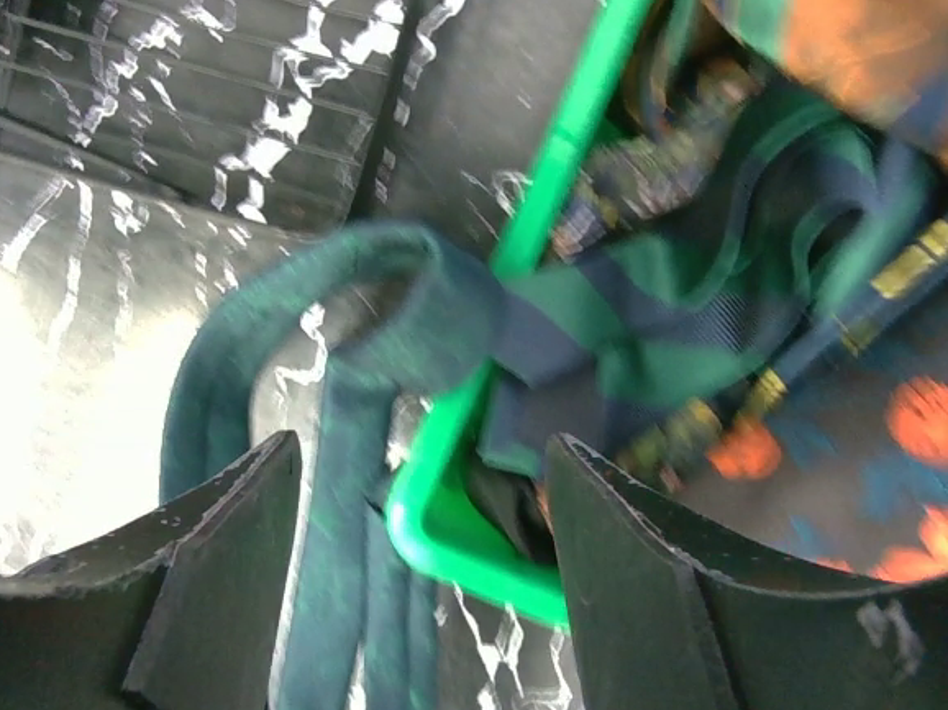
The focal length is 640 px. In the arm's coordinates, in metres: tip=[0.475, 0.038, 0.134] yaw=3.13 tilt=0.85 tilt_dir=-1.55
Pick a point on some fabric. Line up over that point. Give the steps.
Fabric: pixel (360, 596)
Where the gripper would land: (430, 421)
Offset right in the image ~ -0.034 m
Offset up in the image ~ -0.082 m
Image right, in the arm's axes = (cos(yaw), sin(yaw)) = (cos(3.13), sin(3.13)) = (-1.000, 0.012)
Image up, in the arm's axes = (-sin(yaw), cos(yaw)) = (-0.012, -1.000)
Move = offset right * image right + offset up * image up = -0.034 * (-1.000, 0.012) + (-0.082) * (-0.012, -1.000) = (0.035, 0.082) m
Goal = tip + move = (0.475, 0.038) + (0.035, 0.082) = (0.510, 0.120) m
Distance to move = sqrt(0.035**2 + 0.082**2) = 0.089 m
Already lined up (within 0.02 m)? 0.089 >= 0.02, so no
